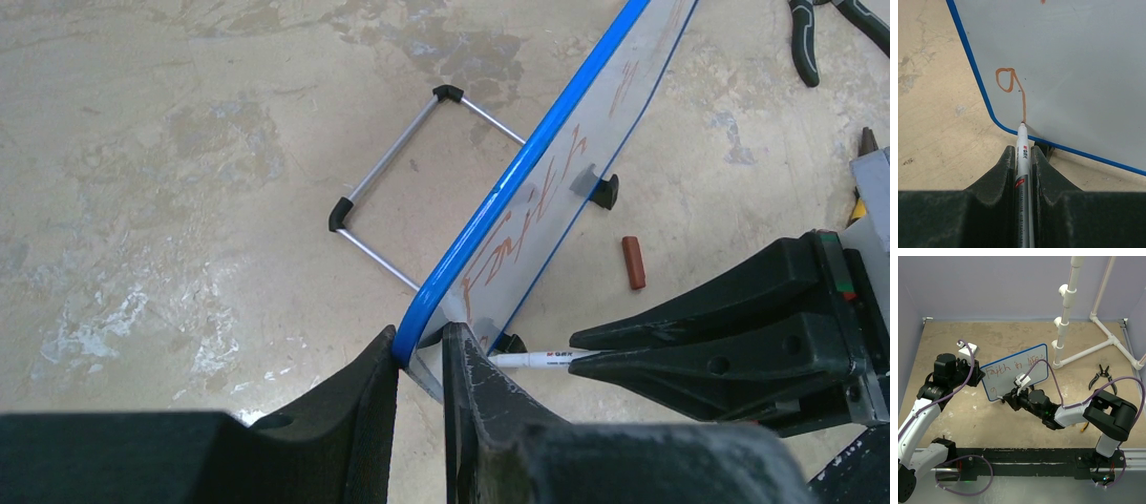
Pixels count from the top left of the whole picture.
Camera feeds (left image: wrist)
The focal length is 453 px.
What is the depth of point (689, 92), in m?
0.419
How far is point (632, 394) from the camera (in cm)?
34.2
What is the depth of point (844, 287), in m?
0.176
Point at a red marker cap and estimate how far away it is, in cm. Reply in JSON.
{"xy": [633, 261], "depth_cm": 35.9}
